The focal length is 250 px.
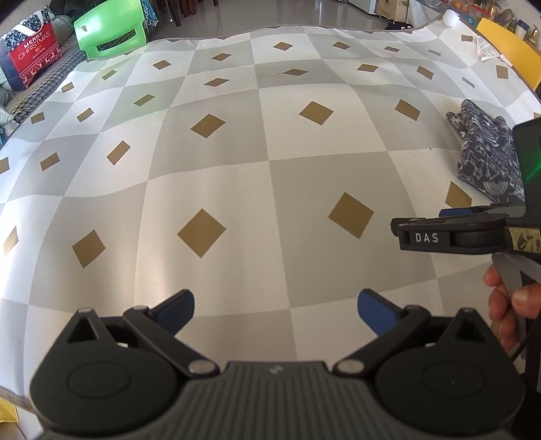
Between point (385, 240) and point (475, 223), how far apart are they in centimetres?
14.7

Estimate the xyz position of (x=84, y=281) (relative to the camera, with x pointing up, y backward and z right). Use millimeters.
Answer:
(-60, -241, -237)

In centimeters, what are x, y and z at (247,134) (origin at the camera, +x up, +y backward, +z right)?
(14.1, -34.1, -4.1)

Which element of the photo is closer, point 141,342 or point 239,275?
point 141,342

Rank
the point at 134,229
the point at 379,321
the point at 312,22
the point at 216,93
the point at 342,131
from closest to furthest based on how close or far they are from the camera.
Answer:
the point at 379,321 → the point at 134,229 → the point at 342,131 → the point at 216,93 → the point at 312,22

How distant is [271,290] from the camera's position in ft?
0.795

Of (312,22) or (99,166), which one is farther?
(312,22)

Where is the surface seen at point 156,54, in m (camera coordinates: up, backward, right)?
(0.532, -0.547, -0.355)

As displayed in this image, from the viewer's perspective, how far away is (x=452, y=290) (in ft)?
0.759

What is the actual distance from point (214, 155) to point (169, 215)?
4.09 inches

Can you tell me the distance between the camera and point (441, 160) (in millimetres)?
305

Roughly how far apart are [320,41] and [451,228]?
693 millimetres

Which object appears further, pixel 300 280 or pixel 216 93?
pixel 216 93

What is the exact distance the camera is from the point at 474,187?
286 mm

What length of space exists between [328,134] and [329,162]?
0.185ft

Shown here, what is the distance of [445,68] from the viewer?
0.472m

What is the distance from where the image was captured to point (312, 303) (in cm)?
23.6

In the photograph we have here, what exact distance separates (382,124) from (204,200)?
288 millimetres

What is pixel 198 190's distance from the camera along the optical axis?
0.298 m

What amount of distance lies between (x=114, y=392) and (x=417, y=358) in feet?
0.262

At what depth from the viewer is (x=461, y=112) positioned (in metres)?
0.325

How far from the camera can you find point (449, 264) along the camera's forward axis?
244mm

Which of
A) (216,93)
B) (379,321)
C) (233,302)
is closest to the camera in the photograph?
(379,321)
